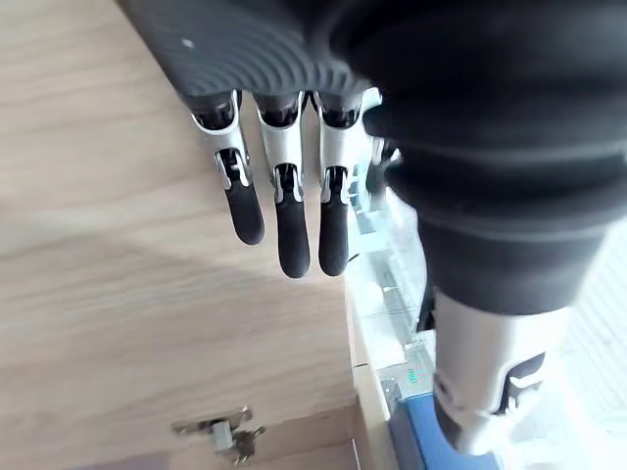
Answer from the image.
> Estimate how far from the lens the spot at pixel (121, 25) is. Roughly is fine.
Around 3 inches.
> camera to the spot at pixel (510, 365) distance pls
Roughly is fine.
Around 2 inches.
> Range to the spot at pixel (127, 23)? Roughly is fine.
About 3 inches.
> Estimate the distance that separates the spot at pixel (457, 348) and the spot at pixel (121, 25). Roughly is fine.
About 4 inches.
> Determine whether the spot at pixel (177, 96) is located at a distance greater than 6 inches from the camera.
No
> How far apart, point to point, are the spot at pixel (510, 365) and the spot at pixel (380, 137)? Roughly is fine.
It's about 2 inches.
